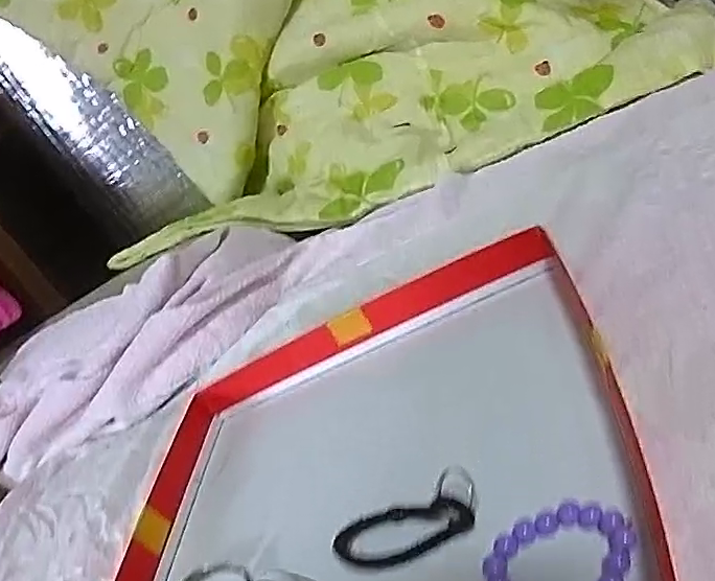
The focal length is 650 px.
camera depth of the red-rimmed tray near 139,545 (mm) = 328
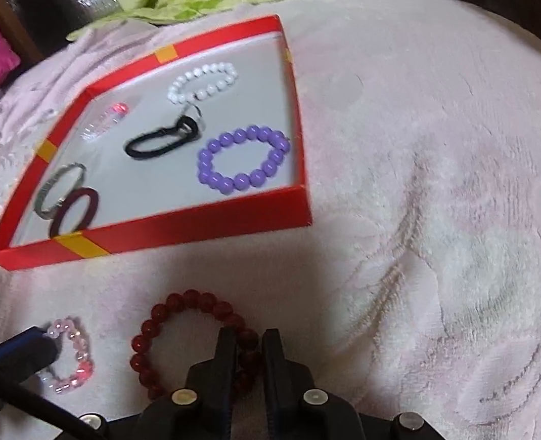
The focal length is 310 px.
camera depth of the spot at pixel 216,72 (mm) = 281
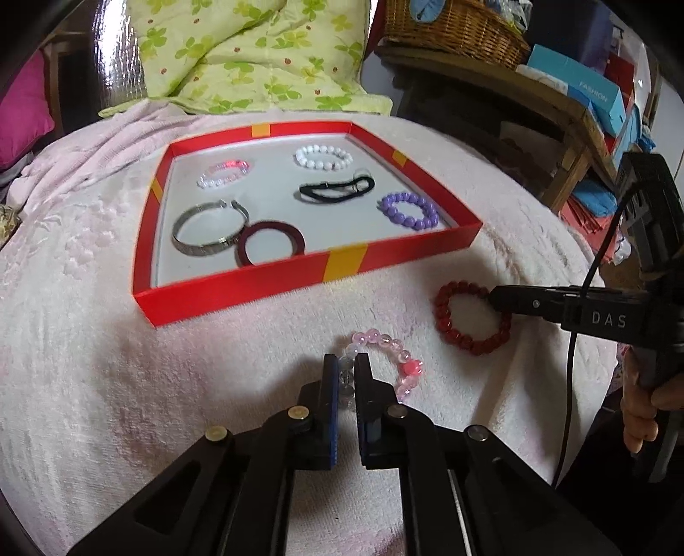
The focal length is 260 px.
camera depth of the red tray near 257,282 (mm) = 141
